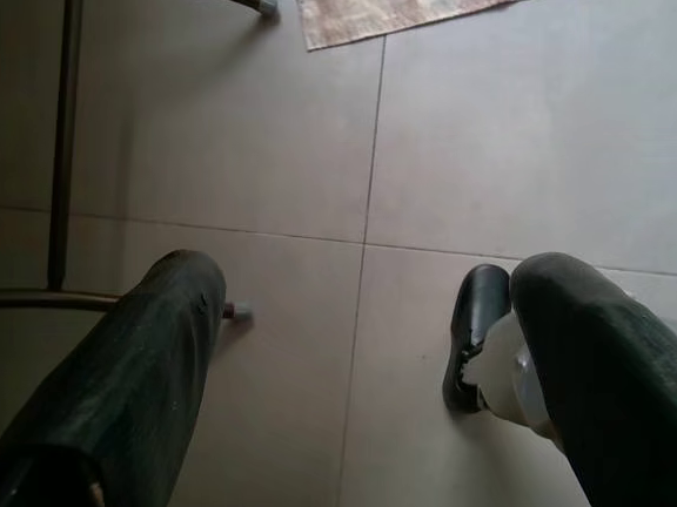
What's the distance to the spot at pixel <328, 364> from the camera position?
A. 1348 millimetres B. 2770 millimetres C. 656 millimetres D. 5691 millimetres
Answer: C
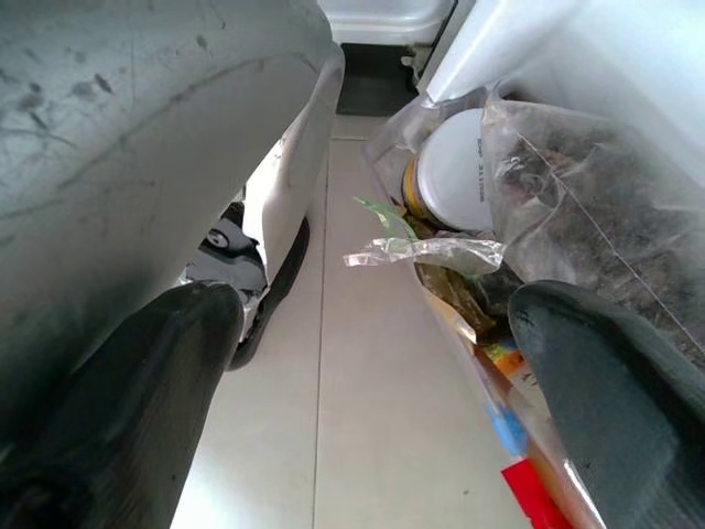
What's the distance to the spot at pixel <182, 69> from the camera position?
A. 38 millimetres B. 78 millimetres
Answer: B
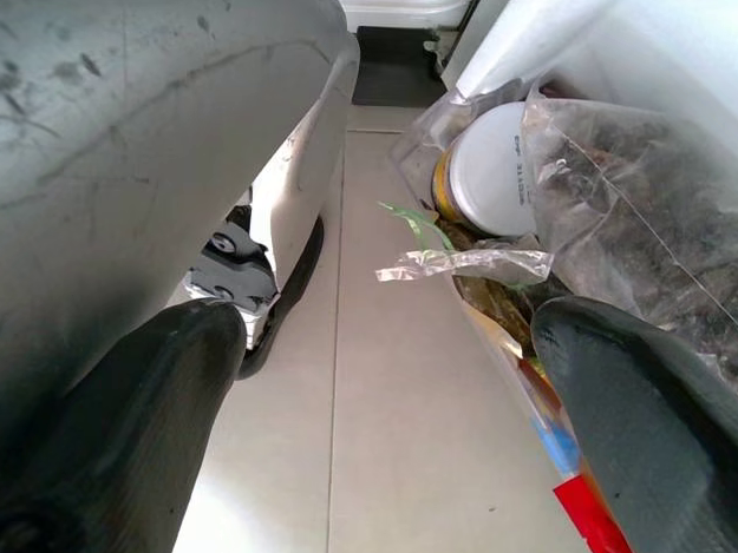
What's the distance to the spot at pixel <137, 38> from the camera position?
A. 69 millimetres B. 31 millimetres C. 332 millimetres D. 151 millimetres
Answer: A
